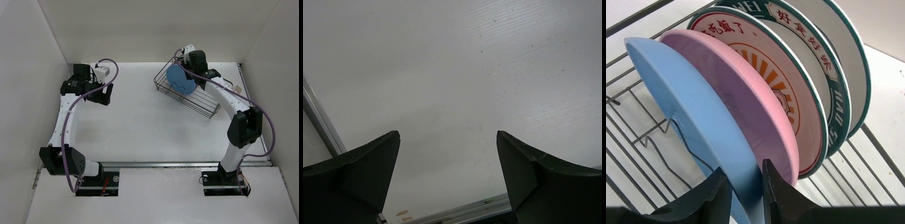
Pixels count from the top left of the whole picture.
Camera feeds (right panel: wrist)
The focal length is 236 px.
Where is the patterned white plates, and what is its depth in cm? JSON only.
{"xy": [801, 91], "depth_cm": 19.0}
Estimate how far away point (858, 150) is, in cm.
40.5
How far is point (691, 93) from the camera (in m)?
0.121
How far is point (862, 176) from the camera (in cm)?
40.1
